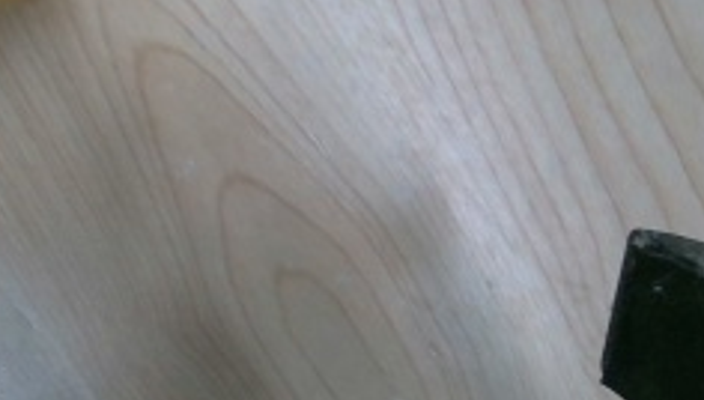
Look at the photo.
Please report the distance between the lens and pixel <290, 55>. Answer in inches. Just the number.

5.0

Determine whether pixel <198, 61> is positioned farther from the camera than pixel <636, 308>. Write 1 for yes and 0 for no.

1

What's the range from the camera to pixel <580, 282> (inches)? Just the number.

5.6

